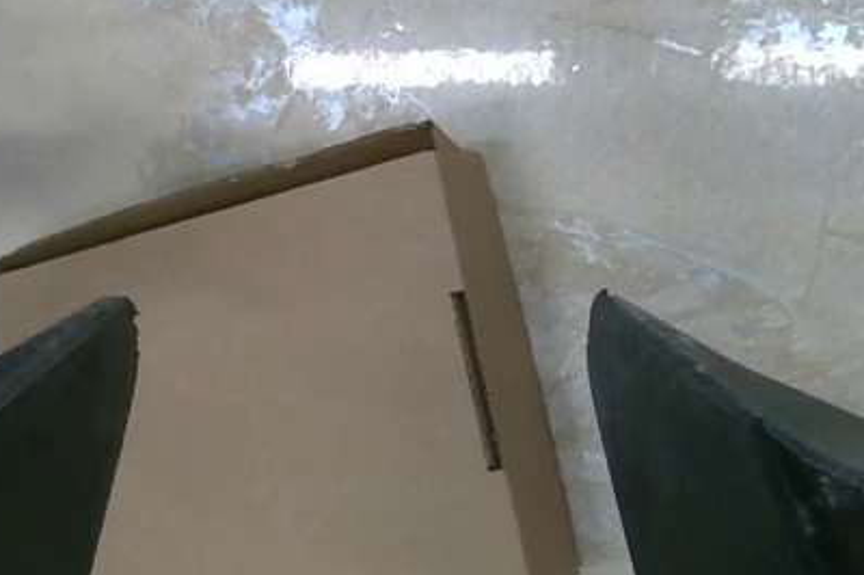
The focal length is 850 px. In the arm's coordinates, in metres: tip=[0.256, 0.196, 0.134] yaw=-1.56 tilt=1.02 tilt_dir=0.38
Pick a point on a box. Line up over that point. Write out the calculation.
Box: at (340, 448)
Going straight down, the gripper lands at: (566, 284)
Offset right in the image: about -0.061 m
Offset up in the image: about -0.049 m
Image right, in the arm's axes = (cos(yaw), sin(yaw)) = (cos(-1.56), sin(-1.56)) = (0.011, -1.000)
Image up, in the arm's axes = (-sin(yaw), cos(yaw)) = (1.000, 0.011)
Move = offset right * image right + offset up * image up = -0.061 * (0.011, -1.000) + (-0.049) * (1.000, 0.011) = (-0.050, 0.060) m
Goal = tip + move = (0.256, 0.196) + (-0.050, 0.060) = (0.206, 0.256) m
Distance to move = sqrt((-0.050)^2 + 0.060^2) = 0.078 m
Already lined up (within 0.02 m)? 0.078 >= 0.02, so no
